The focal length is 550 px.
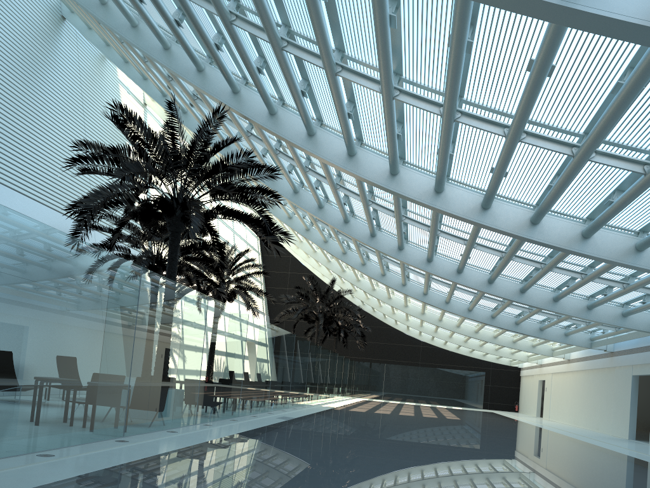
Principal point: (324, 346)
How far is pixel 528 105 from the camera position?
6730mm

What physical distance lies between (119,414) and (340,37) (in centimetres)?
636

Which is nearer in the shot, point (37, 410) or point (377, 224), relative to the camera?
point (37, 410)

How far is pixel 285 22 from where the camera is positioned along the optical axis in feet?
27.3

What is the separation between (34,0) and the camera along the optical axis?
707 inches

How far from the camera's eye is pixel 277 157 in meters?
14.9

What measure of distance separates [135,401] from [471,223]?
23.1 ft

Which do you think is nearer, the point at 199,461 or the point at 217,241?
the point at 199,461

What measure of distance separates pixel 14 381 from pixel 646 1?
6.97m

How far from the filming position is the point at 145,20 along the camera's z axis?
1101cm

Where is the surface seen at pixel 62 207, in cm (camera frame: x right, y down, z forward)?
(-846, -450, 1784)

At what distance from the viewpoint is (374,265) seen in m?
23.2

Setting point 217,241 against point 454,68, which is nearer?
point 454,68

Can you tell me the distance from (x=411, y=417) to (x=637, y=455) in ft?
31.3

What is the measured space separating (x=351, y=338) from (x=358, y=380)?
352cm

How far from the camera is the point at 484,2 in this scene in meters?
4.90

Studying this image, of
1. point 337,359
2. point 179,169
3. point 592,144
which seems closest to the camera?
point 592,144

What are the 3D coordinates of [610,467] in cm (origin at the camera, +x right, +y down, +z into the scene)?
(555, 233, 1075)

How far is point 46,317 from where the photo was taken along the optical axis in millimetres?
6494

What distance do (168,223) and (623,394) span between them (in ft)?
55.8

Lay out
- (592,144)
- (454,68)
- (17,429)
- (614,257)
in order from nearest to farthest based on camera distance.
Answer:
(17,429) < (454,68) < (592,144) < (614,257)

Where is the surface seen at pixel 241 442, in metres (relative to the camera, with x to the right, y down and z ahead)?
(-1.43, 1.63, 9.48)

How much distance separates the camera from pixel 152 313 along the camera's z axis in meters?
9.06
